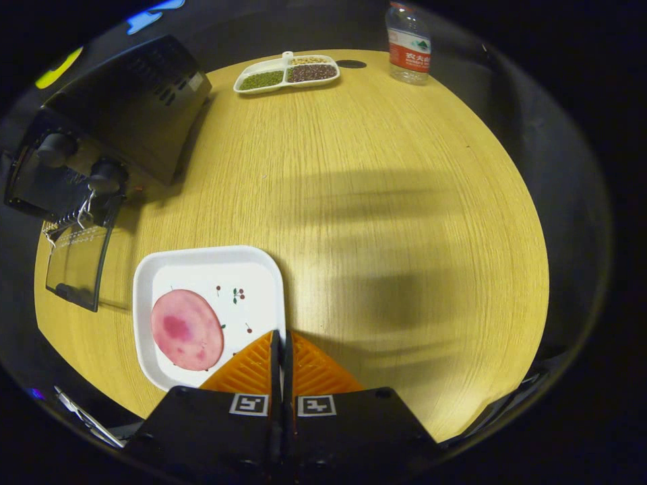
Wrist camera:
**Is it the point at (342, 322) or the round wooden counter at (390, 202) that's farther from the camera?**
round wooden counter at (390, 202)

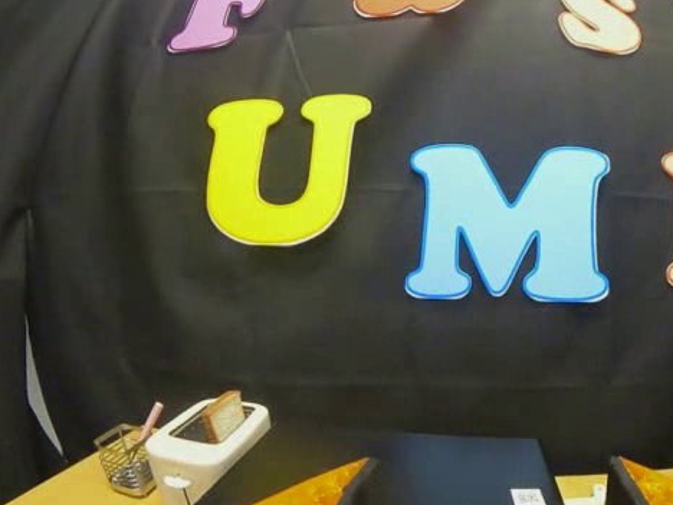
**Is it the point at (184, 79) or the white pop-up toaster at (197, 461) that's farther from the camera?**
point at (184, 79)

